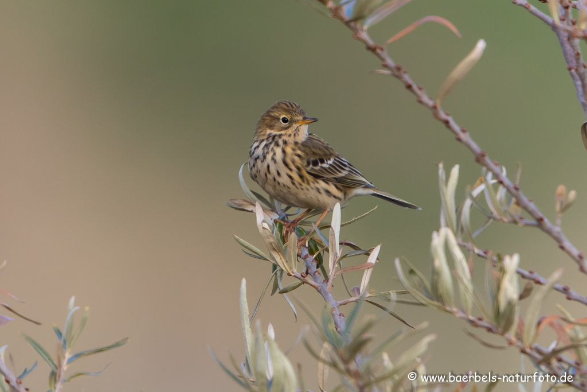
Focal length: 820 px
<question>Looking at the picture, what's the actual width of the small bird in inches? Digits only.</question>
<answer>2.0</answer>
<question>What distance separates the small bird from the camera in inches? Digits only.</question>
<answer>21.3</answer>
